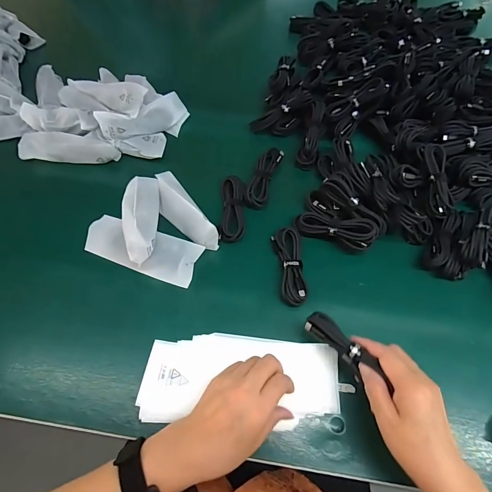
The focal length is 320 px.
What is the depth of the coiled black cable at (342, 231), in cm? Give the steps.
Opposite edges: (294, 222), (380, 233)
Real size ≈ 12.0 cm
Size in pixels = √((380 − 294)² + (233 − 222)²) = 87 px
Distance from the camera = focal length × real size / size in pixels = 320 × 12.0 / 87 = 44.1 cm
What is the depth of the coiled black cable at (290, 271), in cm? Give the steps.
Opposite edges: (283, 228), (297, 306)
Real size ≈ 10.8 cm
Size in pixels = √((297 − 283)² + (306 − 228)²) = 79 px
Distance from the camera = focal length × real size / size in pixels = 320 × 10.8 / 79 = 43.7 cm
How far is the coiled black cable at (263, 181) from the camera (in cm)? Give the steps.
Opposite edges: (274, 147), (251, 208)
Real size ≈ 10.2 cm
Size in pixels = √((274 − 251)² + (208 − 147)²) = 65 px
Distance from the camera = focal length × real size / size in pixels = 320 × 10.2 / 65 = 50.2 cm
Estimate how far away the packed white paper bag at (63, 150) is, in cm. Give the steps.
Opposite edges: (18, 145), (120, 152)
Real size ≈ 16.7 cm
Size in pixels = √((120 − 18)² + (152 − 145)²) = 102 px
Distance from the camera = focal length × real size / size in pixels = 320 × 16.7 / 102 = 52.4 cm
